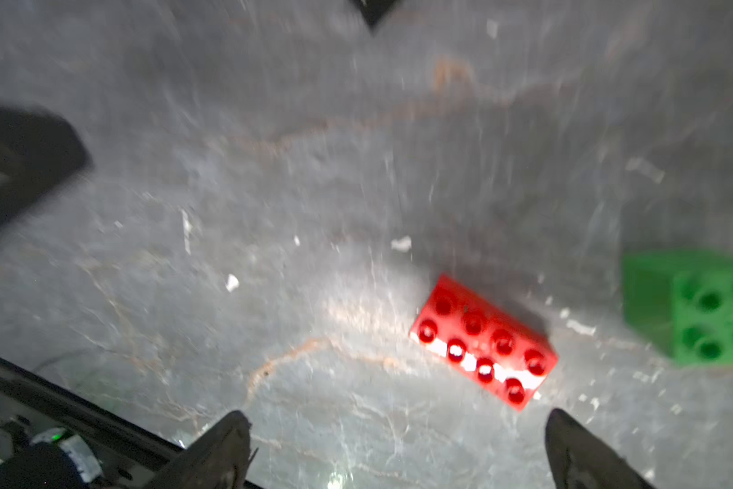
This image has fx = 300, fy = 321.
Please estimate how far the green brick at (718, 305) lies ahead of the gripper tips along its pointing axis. 25 mm
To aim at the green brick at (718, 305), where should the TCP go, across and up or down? 112 mm right, then 25 mm up
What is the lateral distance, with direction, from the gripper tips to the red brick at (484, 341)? 40 mm right
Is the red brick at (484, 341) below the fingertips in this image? no
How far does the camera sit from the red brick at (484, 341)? 143 mm
